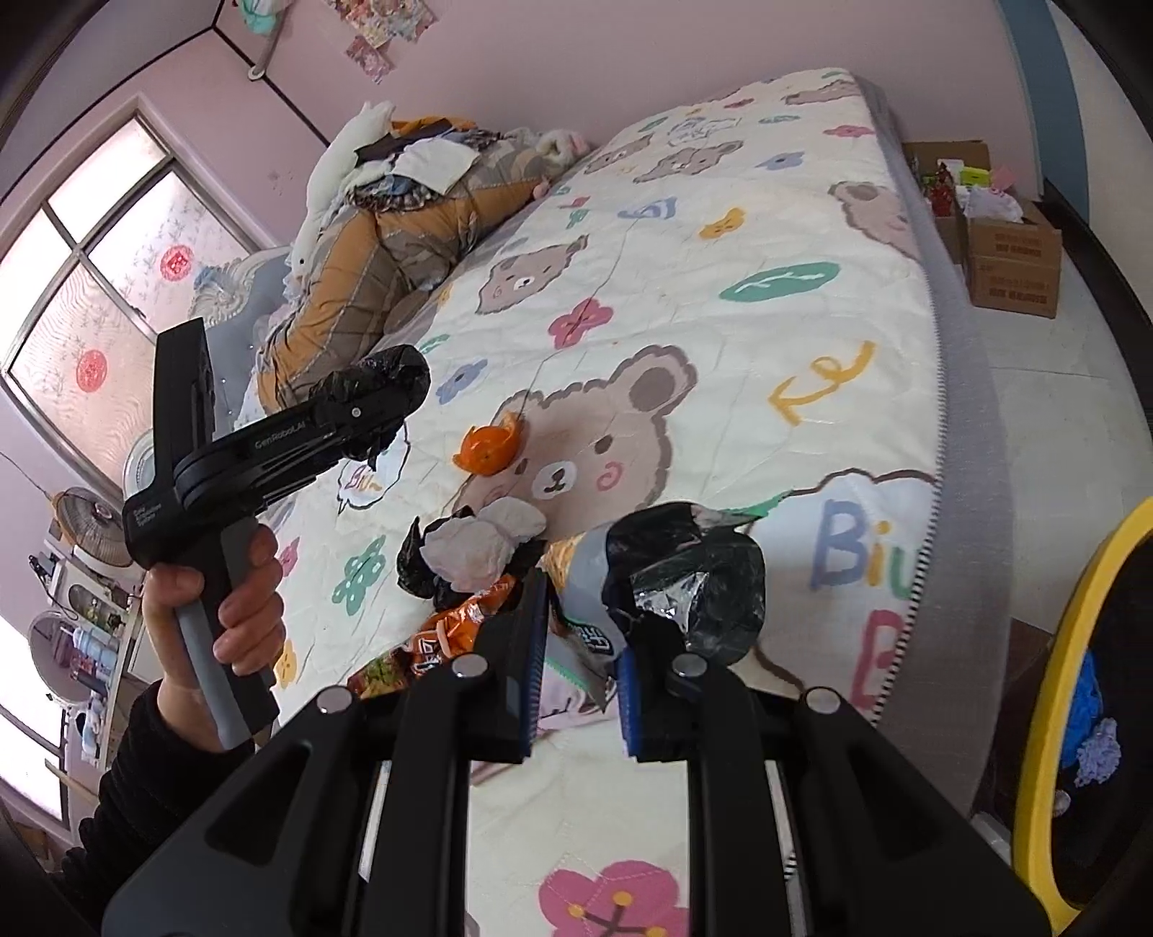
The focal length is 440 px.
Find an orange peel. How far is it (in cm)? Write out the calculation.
Location: (490, 447)
Edge pixels: (455, 465), (522, 432)
Span in the image = √((522 − 455)² + (465 − 432)²) = 75 px
Real span ≈ 6.9 cm
Distance = focal length × real span ÷ span in the image = 440 × 6.9 ÷ 75 = 40.5 cm
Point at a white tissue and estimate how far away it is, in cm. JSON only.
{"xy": [476, 547], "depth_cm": 28.4}
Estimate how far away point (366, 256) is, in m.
1.076
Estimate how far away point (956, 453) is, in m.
0.192
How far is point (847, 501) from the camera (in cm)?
19.4
